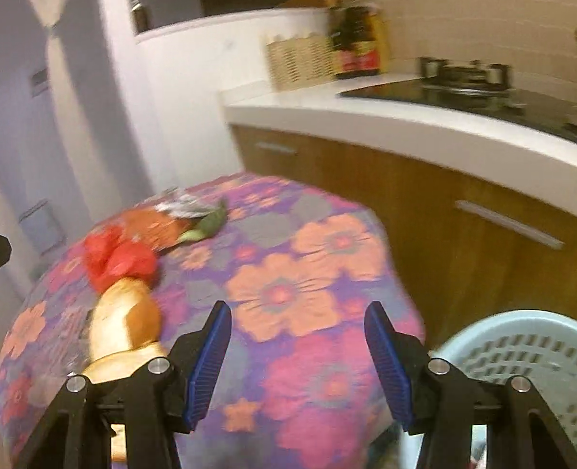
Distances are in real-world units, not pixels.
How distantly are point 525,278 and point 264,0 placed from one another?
128.4 cm

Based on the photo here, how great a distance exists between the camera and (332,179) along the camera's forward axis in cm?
52.9

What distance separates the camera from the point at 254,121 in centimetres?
63.3

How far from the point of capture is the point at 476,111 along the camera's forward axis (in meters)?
0.31

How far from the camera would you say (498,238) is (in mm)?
298

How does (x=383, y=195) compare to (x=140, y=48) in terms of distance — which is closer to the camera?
(x=383, y=195)

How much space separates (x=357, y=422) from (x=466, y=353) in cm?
15.8

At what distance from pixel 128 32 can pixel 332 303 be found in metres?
0.71

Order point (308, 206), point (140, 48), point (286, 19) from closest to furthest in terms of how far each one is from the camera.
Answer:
point (308, 206), point (140, 48), point (286, 19)

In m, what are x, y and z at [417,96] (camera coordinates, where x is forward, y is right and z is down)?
(0.403, 0.205, -0.222)

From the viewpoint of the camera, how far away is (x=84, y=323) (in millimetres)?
277

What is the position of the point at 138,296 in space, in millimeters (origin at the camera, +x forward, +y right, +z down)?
(249, -142, 58)

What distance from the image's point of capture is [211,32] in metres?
0.61

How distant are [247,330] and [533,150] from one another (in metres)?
0.33

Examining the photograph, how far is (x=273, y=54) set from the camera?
692 mm

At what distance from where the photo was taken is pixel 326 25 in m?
0.79

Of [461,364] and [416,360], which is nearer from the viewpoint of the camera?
[416,360]

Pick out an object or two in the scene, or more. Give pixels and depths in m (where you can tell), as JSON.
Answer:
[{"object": "bin", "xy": [536, 382]}, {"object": "table", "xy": [302, 291], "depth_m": 0.275}]
